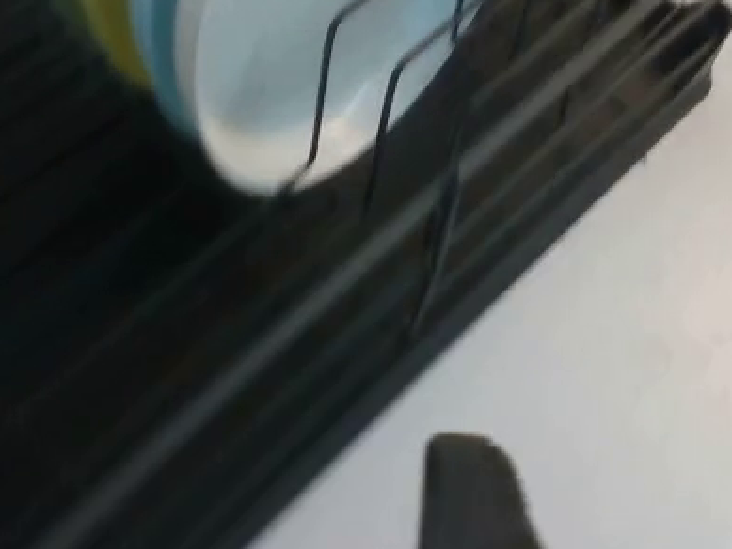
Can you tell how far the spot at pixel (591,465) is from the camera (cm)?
About 41.9 cm
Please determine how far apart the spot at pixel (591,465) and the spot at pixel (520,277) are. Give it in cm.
About 8.0 cm
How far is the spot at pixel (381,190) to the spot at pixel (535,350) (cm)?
About 8.6 cm
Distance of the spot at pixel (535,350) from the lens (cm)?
About 44.4 cm
